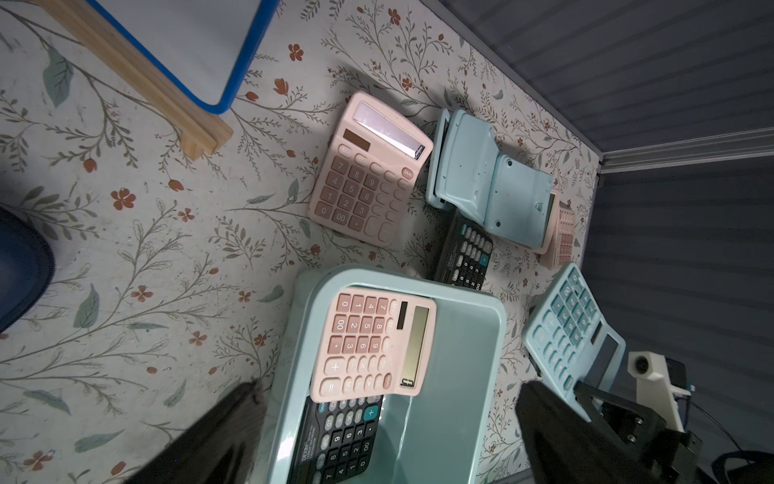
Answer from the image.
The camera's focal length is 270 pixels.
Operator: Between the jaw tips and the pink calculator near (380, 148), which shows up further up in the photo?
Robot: the pink calculator near (380, 148)
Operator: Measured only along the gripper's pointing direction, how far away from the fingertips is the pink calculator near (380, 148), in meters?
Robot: 0.276 m
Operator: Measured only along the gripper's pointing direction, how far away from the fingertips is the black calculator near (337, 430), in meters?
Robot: 0.133 m
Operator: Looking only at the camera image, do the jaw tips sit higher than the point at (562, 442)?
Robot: yes
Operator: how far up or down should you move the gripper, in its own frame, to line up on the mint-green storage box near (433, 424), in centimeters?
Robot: down: 24.4 cm
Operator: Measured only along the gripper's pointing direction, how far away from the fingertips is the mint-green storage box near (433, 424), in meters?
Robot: 0.136 m
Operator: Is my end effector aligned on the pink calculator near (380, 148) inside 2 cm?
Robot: no
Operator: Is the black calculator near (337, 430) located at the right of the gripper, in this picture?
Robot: no
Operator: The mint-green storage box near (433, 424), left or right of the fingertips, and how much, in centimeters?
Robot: right: 5.8 cm
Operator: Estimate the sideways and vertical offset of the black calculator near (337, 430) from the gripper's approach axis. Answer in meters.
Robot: left: 0.059 m, then down: 0.250 m
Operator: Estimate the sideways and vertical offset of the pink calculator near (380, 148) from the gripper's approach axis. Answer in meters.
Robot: left: 0.007 m, then up: 0.034 m
